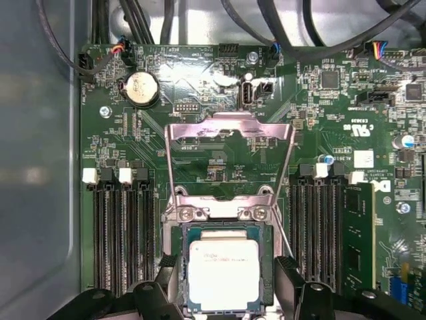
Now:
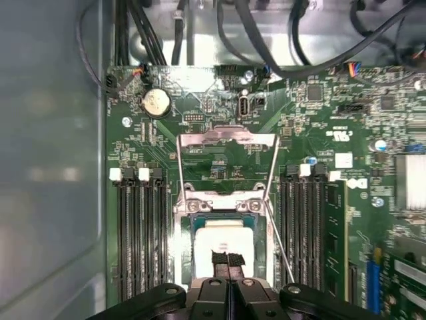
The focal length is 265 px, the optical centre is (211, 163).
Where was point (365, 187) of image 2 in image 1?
[389, 190]
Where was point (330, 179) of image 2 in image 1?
[352, 181]
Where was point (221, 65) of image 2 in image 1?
[220, 45]
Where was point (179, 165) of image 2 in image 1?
[168, 163]
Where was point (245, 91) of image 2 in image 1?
[249, 75]
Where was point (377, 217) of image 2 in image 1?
[403, 226]
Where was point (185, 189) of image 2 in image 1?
[176, 194]
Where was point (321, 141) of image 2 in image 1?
[338, 136]
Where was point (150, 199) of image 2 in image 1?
[134, 205]
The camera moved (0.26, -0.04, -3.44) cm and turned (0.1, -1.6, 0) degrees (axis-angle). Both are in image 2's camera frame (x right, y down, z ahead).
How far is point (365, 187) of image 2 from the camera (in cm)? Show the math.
In image 1: (389, 190)
Lens distortion: small
Corrected for the turn = (389, 190) rotated by (-0.1, 1.6, 0) degrees = (400, 191)
Shift in x = 400 - 365 = 35 px
Pixels from centre = 400 - 211 = 189 px
Depth = (focal length × move right - pixels from centre × move ahead) / shift = (265 × 0.26 - 189 × (-3.44)) / 35 = (68.9 - (-650.16)) / 35 = 719.06 / 35 = 20.5 cm
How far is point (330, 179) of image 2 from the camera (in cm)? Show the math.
In image 1: (352, 181)
Lens distortion: small
Corrected for the turn = (352, 181) rotated by (-0.1, 1.6, 0) degrees = (362, 182)
Shift in x = 362 - 330 = 32 px
Pixels from centre = 362 - 211 = 151 px
Depth = (focal length × move right - pixels from centre × move ahead) / shift = (265 × 0.26 - 151 × (-3.44)) / 32 = (68.9 - (-519.44)) / 32 = 588.34 / 32 = 18.4 cm
